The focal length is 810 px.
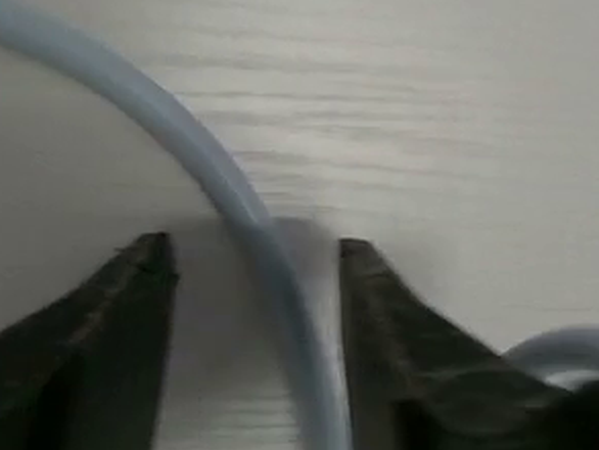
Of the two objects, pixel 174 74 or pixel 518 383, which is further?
pixel 174 74

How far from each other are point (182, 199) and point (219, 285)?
18 millimetres

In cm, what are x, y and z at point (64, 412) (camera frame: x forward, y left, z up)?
(8.2, 2.4, -1.9)

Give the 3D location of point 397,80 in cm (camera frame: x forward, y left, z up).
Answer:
(15.9, -2.0, 2.9)

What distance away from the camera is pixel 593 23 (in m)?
0.168

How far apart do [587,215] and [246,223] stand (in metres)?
0.076

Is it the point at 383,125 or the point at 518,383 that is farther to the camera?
the point at 383,125

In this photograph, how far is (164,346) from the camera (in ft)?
0.475

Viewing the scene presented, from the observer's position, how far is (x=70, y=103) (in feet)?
0.468

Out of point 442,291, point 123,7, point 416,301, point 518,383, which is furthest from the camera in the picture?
point 442,291

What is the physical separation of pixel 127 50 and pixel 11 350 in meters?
0.070

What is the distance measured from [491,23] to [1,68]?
9.6cm

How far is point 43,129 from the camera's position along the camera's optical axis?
0.142 metres

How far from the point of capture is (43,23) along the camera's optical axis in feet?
0.455

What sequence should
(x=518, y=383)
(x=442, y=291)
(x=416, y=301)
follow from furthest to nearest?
(x=442, y=291), (x=416, y=301), (x=518, y=383)

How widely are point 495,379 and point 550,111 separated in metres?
0.099

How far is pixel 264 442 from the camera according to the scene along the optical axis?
164 mm

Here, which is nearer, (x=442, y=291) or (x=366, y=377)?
(x=366, y=377)

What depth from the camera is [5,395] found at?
7.8 centimetres

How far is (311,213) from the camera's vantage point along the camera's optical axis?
0.158 meters

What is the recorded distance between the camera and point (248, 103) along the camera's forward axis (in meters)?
0.151

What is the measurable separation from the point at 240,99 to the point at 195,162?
0.015 m

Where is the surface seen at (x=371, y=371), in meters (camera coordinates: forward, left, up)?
(0.094, -0.008, -0.017)
